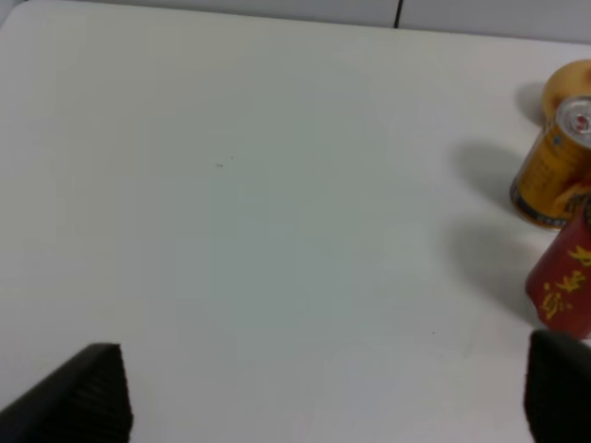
Q1. Could you figure out which of point (325,326) and point (564,59) is farther away?
A1. point (564,59)

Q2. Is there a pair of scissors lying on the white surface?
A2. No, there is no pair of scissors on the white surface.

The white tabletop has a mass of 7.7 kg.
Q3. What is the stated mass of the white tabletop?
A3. 7.7 kg

Q4. Estimate how far from the lens the red can @ (566,290) is. [centimeters]
A4. 36.1cm

Q5. Tell me the distance between the camera and the gold can @ (557,170). [centimeters]
A5. 39.6cm

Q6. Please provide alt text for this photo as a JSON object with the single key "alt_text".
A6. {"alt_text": "A mostly empty white tabletop with a few objects, including cans, along the right edge and dark gripper fingers in the lower corners."}

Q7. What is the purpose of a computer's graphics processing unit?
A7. A graphics processing unit performs many calculations in parallel, chiefly to render images and video.

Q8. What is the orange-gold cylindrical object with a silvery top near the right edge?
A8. A drink can

Q9. Depth reading at the spot @ (573,86) (centimeters)?
A9. 48.3cm

